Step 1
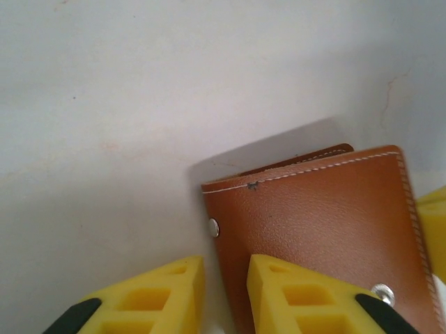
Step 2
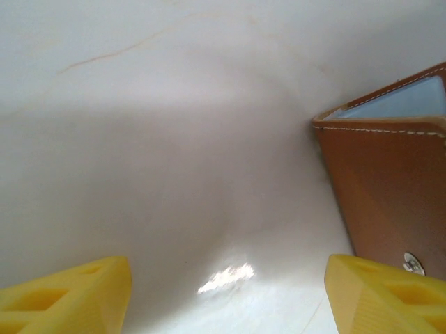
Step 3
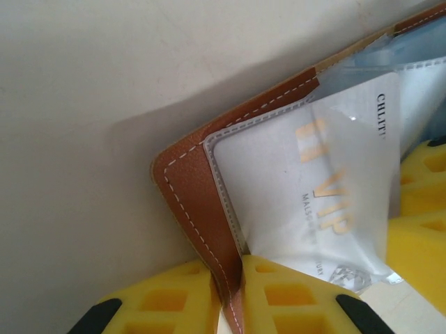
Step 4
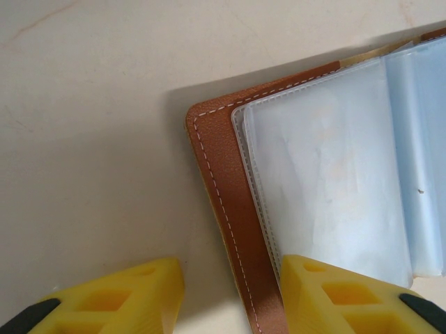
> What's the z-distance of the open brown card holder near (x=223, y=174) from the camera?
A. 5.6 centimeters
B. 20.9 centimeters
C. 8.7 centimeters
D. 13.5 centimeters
C. 8.7 centimeters
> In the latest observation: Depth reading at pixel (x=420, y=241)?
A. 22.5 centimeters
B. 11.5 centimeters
B. 11.5 centimeters
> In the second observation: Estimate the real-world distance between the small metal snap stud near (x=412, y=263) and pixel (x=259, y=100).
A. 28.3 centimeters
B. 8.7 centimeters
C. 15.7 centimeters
B. 8.7 centimeters
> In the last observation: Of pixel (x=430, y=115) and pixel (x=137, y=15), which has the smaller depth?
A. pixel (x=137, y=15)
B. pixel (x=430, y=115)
A. pixel (x=137, y=15)
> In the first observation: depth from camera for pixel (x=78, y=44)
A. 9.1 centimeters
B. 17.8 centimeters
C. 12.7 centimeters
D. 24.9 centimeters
A. 9.1 centimeters
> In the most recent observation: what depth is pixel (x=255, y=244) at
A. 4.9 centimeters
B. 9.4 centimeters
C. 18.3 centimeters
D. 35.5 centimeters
B. 9.4 centimeters
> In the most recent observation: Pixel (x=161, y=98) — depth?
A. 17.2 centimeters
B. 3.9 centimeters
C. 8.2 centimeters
C. 8.2 centimeters
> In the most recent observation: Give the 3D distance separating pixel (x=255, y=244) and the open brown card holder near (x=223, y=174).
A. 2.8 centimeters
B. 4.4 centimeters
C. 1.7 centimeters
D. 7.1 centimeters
A. 2.8 centimeters
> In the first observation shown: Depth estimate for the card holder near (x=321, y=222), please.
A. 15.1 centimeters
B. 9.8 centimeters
B. 9.8 centimeters
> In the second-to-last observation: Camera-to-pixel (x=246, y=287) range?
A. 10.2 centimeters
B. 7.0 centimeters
B. 7.0 centimeters
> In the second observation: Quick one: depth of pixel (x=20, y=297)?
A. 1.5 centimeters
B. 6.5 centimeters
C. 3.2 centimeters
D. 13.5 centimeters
B. 6.5 centimeters
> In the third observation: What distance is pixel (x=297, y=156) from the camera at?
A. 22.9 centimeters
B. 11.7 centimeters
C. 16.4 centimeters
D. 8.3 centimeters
D. 8.3 centimeters
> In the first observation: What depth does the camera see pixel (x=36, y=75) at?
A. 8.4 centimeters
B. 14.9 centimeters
A. 8.4 centimeters
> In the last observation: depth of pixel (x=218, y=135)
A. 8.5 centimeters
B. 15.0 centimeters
A. 8.5 centimeters
